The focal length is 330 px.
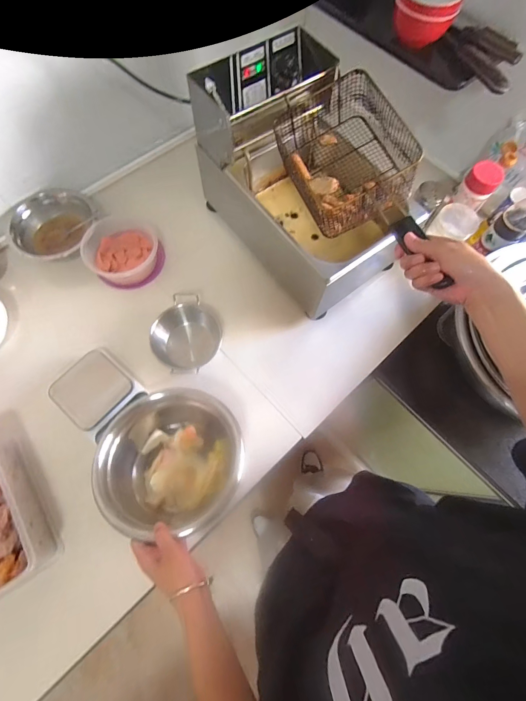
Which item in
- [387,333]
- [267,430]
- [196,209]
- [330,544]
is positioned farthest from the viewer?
[196,209]

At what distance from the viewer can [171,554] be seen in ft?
1.42

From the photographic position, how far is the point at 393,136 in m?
0.57

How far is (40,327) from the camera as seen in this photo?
72.6cm

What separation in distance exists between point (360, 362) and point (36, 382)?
681 millimetres

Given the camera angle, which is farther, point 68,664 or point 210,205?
point 210,205

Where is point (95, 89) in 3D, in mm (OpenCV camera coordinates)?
(-359, -560, 715)

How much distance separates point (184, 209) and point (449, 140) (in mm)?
726

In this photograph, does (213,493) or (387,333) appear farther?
(387,333)

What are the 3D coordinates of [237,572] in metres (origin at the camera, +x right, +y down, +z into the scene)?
(-0.096, 0.825, 1.237)

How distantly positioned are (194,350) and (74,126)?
0.56 meters

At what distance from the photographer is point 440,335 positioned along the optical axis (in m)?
0.74

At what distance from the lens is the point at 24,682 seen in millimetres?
516

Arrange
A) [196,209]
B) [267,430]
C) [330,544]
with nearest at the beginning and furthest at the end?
[330,544], [267,430], [196,209]

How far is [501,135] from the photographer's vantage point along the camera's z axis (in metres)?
0.76

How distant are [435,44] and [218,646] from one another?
1025 mm

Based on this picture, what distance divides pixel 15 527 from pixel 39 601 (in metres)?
0.17

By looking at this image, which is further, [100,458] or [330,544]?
[100,458]

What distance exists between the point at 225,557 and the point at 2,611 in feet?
2.78

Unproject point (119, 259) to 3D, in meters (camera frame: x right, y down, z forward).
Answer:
(-0.315, -0.201, 0.735)

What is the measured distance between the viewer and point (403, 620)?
0.23 meters

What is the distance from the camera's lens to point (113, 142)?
0.79 metres

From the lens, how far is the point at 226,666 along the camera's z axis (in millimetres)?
378
